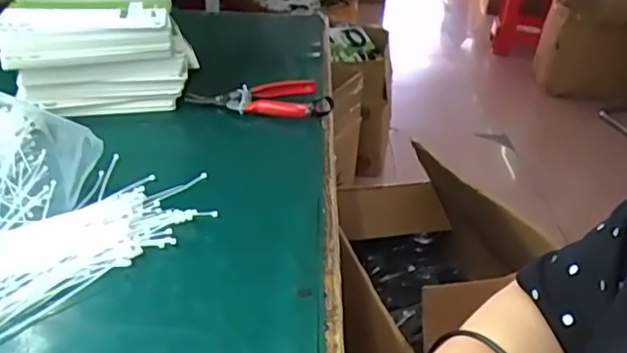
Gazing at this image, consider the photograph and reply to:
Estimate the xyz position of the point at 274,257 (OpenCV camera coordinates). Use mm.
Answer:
(-32, 65, 477)

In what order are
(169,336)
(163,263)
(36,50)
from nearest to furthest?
(169,336), (163,263), (36,50)

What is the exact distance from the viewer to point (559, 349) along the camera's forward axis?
0.329 m

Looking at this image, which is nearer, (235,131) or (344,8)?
(235,131)

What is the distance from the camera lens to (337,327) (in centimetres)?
41.5

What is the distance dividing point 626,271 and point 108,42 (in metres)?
0.542

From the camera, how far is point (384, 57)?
194.0cm

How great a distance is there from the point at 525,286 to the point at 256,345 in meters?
0.179

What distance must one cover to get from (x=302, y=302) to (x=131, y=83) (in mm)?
373

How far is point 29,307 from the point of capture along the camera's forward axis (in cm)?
41.9

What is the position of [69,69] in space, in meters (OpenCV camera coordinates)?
(-0.263, -0.115, 0.642)

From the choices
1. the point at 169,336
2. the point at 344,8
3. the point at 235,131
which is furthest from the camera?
the point at 344,8

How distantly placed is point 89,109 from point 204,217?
0.258m

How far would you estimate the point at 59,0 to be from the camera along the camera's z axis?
70.7 centimetres

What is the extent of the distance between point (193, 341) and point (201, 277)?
0.058 m

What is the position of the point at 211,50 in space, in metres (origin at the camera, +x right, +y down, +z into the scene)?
(-0.188, -0.233, 1.097)

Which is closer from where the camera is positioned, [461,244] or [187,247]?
[187,247]

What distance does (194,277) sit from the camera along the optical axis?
1.450ft

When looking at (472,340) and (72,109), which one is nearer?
(472,340)

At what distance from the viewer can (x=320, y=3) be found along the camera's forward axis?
2.274 meters

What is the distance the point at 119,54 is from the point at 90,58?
31 millimetres

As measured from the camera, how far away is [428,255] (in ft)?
4.860

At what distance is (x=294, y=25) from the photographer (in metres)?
1.080
